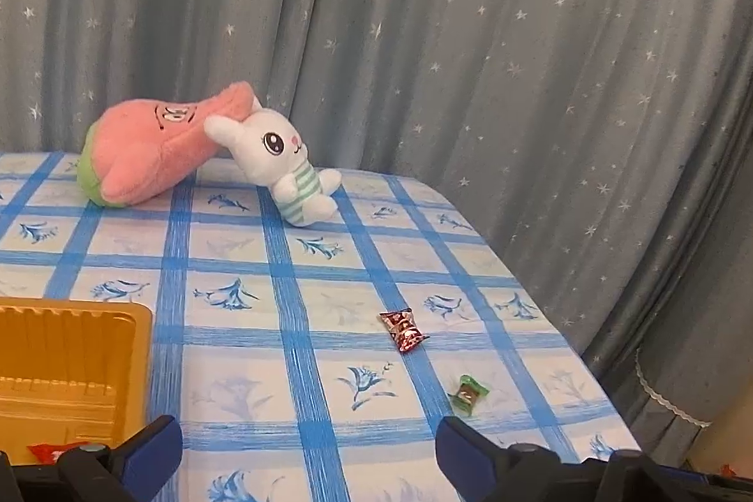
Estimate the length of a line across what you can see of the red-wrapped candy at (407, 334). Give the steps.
True span: about 4.3 cm
Edges: (394, 311), (415, 347)
Span in the image = sqrt((415 - 394)^2 + (347 - 311)^2) = 42 px
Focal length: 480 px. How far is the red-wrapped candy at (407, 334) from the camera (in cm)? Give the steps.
Distance from the camera = focal length * true span / span in the image = 480 * 4.3 / 42 = 49.1 cm
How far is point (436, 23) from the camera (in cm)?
72.9
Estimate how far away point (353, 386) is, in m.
0.414
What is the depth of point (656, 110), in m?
0.851
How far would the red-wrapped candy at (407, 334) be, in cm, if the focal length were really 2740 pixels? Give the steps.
Distance from the camera = focal length * true span / span in the image = 2740 * 4.3 / 42 = 280.5 cm
